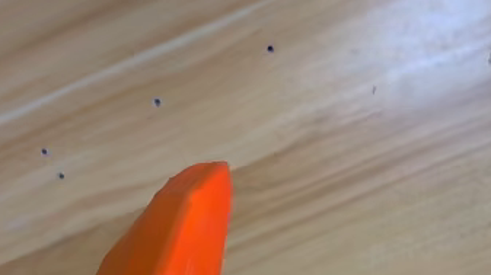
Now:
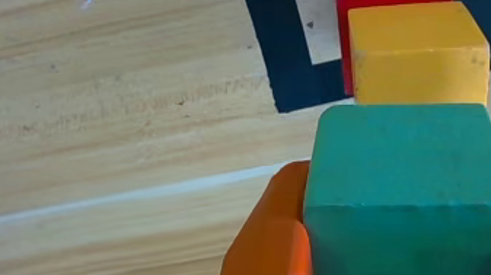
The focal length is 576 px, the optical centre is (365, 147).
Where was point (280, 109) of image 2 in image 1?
out of view
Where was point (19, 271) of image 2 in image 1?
out of view
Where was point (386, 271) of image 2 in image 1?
out of view
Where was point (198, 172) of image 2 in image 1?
out of view
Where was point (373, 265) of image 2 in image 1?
out of view
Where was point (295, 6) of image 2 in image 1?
out of view
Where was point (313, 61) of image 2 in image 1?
out of view
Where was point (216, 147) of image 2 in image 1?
out of view
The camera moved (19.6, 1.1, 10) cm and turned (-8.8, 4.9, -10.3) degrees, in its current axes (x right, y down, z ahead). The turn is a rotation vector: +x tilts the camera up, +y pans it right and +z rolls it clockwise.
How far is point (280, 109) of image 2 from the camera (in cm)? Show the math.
Same point in image 1: out of view, so can't triangulate
Depth ≈ 26.1 cm
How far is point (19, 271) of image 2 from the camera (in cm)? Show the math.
Same point in image 1: out of view, so can't triangulate
Depth ≈ 30.5 cm
